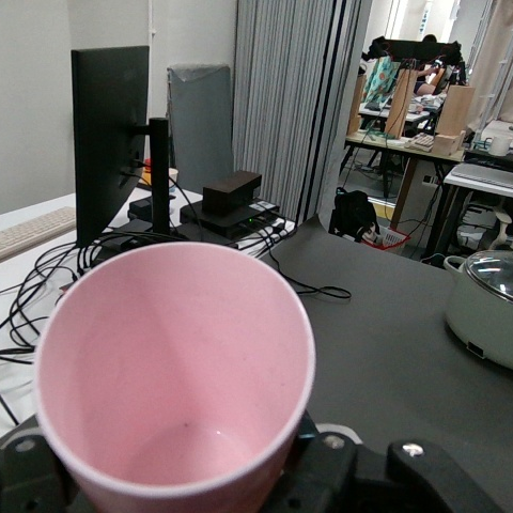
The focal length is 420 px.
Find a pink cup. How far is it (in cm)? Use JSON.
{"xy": [175, 363], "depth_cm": 16.0}
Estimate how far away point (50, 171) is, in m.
2.487
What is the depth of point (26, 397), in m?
0.614
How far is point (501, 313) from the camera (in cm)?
70.3
